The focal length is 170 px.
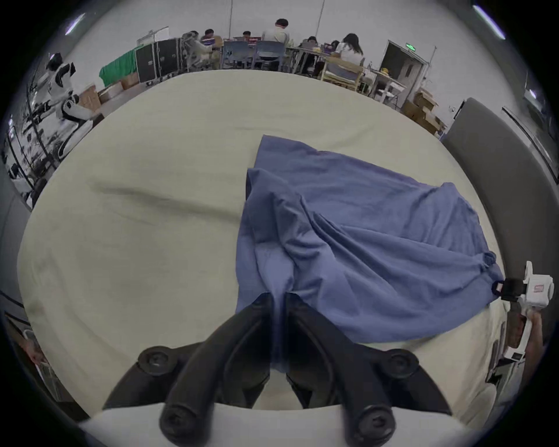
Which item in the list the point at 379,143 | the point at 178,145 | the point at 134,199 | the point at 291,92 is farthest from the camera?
the point at 291,92

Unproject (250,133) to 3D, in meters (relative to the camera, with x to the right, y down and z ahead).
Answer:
(-0.053, -0.167, 0.272)

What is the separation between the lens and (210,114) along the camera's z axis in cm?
30.8

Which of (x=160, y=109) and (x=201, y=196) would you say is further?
(x=160, y=109)

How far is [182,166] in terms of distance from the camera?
211mm

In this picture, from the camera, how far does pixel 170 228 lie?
169 millimetres

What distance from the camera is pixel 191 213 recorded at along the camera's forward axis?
0.180 meters

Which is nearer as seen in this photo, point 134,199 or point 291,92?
point 134,199

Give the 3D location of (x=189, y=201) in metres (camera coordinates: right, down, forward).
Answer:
(-0.111, -0.029, 0.185)

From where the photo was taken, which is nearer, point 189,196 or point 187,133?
point 189,196

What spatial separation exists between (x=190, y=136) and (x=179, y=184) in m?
0.129

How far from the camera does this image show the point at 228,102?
35.4 cm

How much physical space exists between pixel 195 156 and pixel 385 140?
1.561 feet

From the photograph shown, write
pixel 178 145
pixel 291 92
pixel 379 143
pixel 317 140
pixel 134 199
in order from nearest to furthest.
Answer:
pixel 134 199
pixel 178 145
pixel 317 140
pixel 379 143
pixel 291 92

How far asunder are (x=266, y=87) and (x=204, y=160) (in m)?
0.492

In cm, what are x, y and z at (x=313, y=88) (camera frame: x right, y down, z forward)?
(15.2, -60.2, 56.2)

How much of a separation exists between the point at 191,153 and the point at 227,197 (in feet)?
0.390

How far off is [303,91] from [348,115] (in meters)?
0.231

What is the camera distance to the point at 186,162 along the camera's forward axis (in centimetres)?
21.5

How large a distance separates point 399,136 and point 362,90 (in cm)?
375.1

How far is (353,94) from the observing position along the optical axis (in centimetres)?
67.9

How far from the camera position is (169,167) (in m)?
0.207

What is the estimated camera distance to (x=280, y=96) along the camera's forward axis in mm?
421
